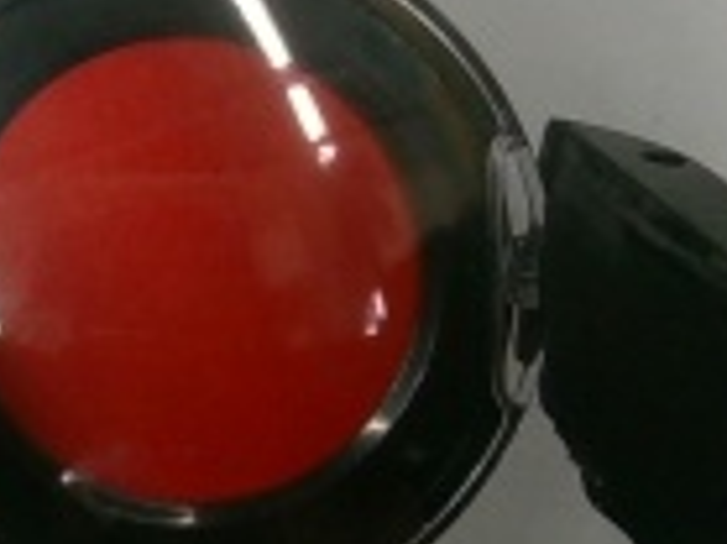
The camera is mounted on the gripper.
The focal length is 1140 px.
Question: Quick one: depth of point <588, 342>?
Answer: 0.093 m

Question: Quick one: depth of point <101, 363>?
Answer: 0.082 m

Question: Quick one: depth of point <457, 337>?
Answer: 0.088 m

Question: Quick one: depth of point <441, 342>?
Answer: 0.088 m

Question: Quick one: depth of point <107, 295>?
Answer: 0.082 m

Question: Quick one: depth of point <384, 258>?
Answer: 0.086 m

